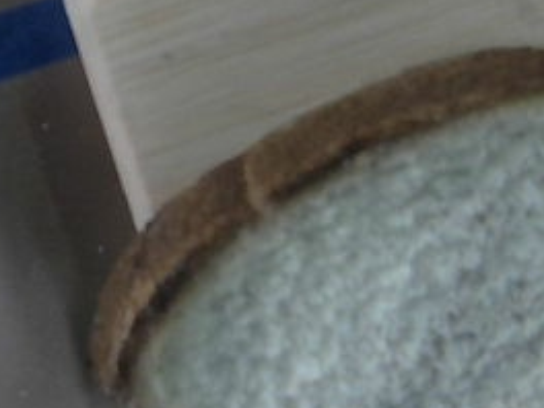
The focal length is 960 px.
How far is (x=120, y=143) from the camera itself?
5.44 inches

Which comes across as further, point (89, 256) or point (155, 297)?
point (89, 256)

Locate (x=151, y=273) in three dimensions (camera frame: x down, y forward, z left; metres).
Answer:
(0.010, 0.133, 0.017)

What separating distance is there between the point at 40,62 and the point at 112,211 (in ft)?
0.092

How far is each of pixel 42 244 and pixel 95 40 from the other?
3.9cm

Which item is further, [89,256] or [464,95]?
[89,256]

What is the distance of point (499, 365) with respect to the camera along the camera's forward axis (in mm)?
153

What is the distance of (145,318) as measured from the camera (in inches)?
5.20

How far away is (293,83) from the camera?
0.459 ft

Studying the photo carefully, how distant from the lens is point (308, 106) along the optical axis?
0.466 feet

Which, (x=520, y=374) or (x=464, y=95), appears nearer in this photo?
(x=464, y=95)

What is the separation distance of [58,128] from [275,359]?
0.157ft

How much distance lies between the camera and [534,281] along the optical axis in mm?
148

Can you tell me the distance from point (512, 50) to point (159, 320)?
0.064 m

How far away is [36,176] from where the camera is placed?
14.8 cm

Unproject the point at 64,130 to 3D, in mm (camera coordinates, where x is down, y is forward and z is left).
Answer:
(-11, 146, 32)

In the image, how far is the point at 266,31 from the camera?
13.6cm

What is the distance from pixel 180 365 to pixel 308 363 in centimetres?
2.0

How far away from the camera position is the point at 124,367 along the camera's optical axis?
13.4 cm

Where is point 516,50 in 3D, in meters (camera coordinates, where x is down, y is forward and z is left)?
(-0.022, 0.143, -0.035)
